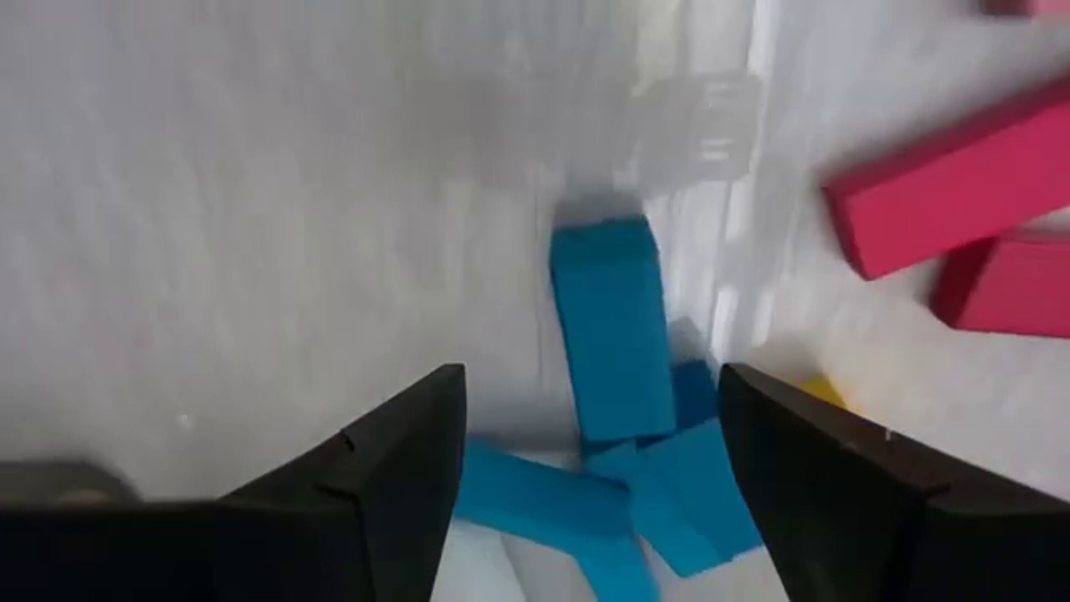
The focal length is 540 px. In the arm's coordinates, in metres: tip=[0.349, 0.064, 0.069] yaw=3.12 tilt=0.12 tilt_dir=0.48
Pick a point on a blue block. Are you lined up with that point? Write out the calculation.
Blue block: pixel (604, 256)
Going straight down, the gripper lands at: (592, 303)
Error right in the picture ≈ 0.003 m
Error up in the picture ≈ 0.012 m
Picture right, in the arm's axes = (cos(yaw), sin(yaw)) = (cos(3.12), sin(3.12)) = (-1.000, 0.022)
Picture up, in the arm's axes = (-sin(yaw), cos(yaw)) = (-0.022, -1.000)
Move = error right * picture right + error up * picture up = 0.003 * (-1.000, 0.022) + 0.012 * (-0.022, -1.000) = (-0.003, -0.012) m
New position = tip + move = (0.349, 0.064) + (-0.003, -0.012) = (0.346, 0.052) m
Distance to move = sqrt((-0.003)^2 + (-0.012)^2) = 0.012 m
Lined up (within 0.02 m)? 0.012 < 0.02, so yes
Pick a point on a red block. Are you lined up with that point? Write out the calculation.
Red block: pixel (975, 181)
Going straight down, the gripper lands at: (592, 303)
Error right in the picture ≈ 0.098 m
Error up in the picture ≈ 0.033 m
Picture right, in the arm's axes = (cos(yaw), sin(yaw)) = (cos(3.12), sin(3.12)) = (-1.000, 0.022)
Picture up, in the arm's axes = (-sin(yaw), cos(yaw)) = (-0.022, -1.000)
Move = error right * picture right + error up * picture up = 0.098 * (-1.000, 0.022) + 0.033 * (-0.022, -1.000) = (-0.099, -0.031) m
New position = tip + move = (0.349, 0.064) + (-0.099, -0.031) = (0.250, 0.033) m
Distance to move = sqrt((-0.099)^2 + (-0.031)^2) = 0.104 m
Lined up (within 0.02 m)? 0.104 >= 0.02, so no
